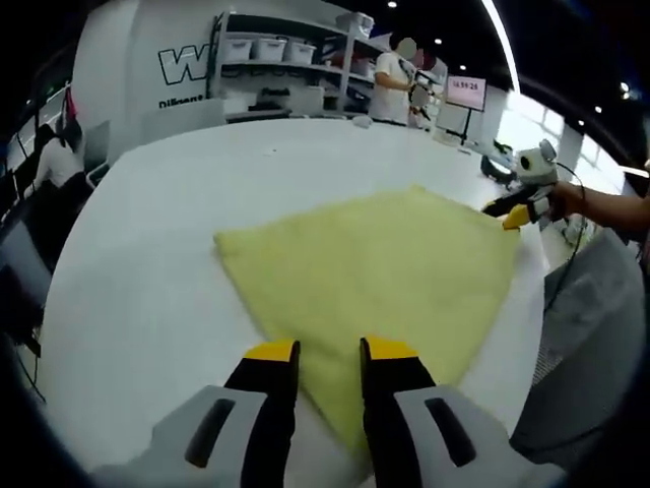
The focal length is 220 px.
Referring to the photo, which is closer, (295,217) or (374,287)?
(374,287)

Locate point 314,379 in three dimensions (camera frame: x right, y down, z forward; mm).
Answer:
(-9, 82, 112)

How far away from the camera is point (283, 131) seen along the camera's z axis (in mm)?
671

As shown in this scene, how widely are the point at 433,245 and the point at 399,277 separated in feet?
0.259

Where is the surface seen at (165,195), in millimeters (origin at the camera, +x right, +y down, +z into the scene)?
(-263, -77, 263)

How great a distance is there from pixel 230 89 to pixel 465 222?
106.54 inches

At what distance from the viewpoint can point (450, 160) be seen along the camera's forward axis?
732 mm

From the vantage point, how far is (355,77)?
7.104 ft

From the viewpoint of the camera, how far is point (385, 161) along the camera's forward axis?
50.2 centimetres

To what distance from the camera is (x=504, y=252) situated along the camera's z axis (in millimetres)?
230

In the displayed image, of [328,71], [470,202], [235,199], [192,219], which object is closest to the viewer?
[192,219]

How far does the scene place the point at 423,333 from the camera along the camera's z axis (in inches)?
5.59

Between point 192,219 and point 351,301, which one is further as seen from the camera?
point 192,219

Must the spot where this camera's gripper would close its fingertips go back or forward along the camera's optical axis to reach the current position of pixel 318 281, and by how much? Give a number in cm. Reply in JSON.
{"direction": "forward", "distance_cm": 5.2}

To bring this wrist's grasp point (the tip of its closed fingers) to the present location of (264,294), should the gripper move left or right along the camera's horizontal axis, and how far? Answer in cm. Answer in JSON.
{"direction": "left", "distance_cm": 4.7}

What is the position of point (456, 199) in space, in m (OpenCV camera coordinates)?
(0.255, -0.089, 0.376)

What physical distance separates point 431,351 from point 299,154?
1.480ft

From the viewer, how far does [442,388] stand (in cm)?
5.7

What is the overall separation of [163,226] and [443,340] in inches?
12.42

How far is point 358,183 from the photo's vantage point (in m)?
0.355

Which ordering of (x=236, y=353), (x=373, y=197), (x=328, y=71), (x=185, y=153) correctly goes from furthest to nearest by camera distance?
(x=328, y=71) → (x=185, y=153) → (x=373, y=197) → (x=236, y=353)

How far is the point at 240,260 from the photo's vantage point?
0.591 ft

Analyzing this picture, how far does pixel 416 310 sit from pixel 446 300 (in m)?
0.035

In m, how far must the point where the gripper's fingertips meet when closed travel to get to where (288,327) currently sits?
0.029

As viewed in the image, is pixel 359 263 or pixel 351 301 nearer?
pixel 351 301

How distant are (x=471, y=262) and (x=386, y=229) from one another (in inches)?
4.44

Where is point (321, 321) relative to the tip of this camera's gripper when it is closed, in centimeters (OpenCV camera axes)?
(-0.4, 0.4, 2.1)
